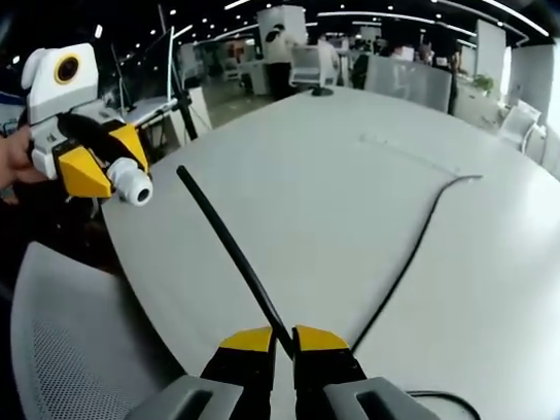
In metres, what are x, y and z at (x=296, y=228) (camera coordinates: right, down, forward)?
(0.025, 0.027, 0.321)

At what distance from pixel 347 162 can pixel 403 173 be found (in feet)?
0.401

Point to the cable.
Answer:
(231, 250)

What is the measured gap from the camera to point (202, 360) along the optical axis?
189 millimetres

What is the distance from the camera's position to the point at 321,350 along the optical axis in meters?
0.074

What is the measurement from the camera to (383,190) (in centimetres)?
36.3

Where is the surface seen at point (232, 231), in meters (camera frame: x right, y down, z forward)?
(-0.074, 0.033, 0.332)

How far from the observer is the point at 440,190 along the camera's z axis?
348 mm

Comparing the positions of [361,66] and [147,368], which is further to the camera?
[361,66]

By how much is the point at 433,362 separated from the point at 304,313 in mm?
169

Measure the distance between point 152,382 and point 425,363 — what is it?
0.314m

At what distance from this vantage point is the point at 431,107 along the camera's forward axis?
0.776 m

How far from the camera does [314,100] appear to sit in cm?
83.1

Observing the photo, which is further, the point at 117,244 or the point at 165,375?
the point at 117,244

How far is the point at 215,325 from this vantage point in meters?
0.222

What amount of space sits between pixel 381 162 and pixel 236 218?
1.069 feet

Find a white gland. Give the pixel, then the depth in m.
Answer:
[132, 186], 0.097 m

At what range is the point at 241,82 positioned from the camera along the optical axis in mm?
3920

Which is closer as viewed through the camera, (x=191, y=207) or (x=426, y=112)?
(x=191, y=207)
